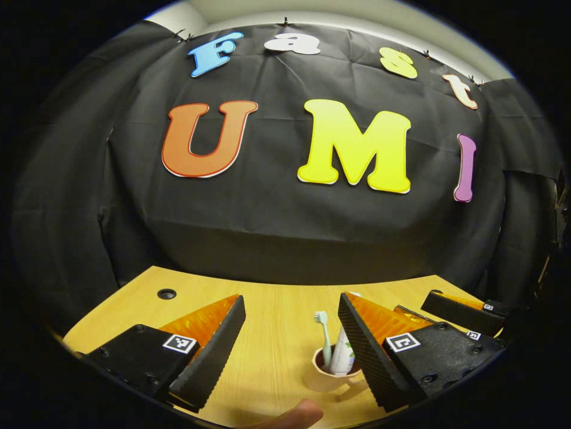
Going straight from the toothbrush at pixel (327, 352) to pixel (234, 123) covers 59 cm.
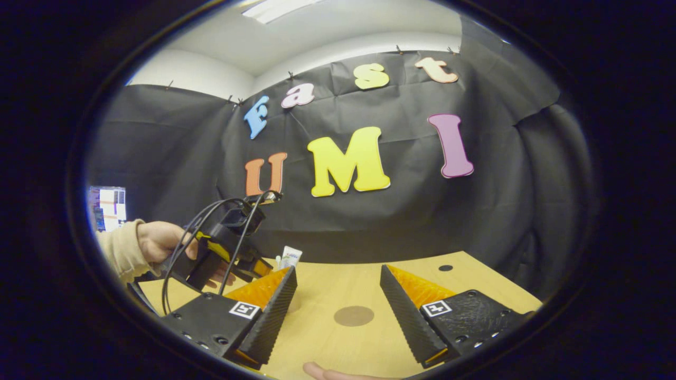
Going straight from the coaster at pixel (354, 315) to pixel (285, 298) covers 34 cm.
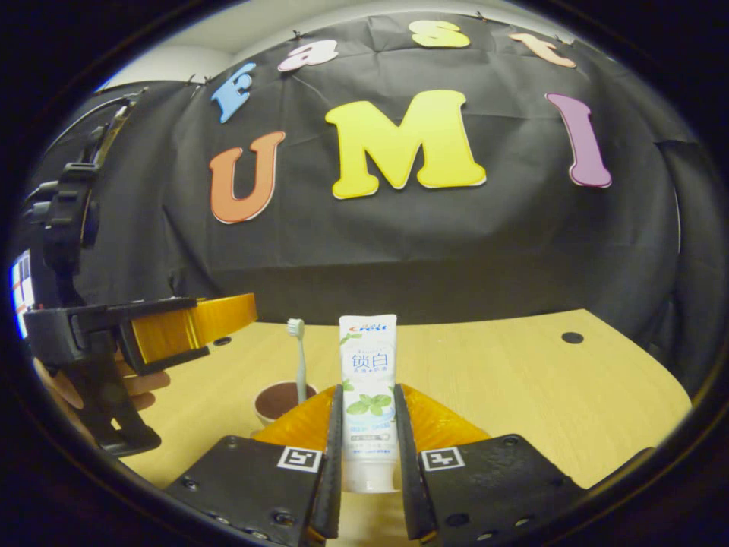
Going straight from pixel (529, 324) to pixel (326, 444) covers 55 cm.
